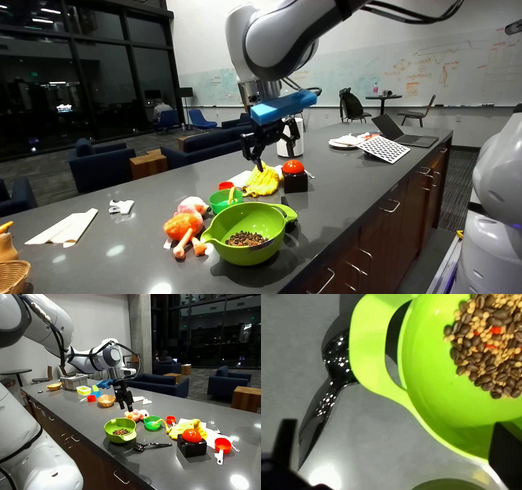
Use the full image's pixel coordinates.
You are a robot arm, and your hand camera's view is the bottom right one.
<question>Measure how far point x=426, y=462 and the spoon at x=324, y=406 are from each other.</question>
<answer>The distance from point x=426, y=462 to the spoon at x=324, y=406 is 13.5 cm.</answer>
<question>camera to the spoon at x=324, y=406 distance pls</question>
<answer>In this image, the depth of the spoon at x=324, y=406 is roughly 38.7 cm.</answer>
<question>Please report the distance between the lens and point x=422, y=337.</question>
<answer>Measured from the camera, point x=422, y=337 is 34.5 cm away.</answer>
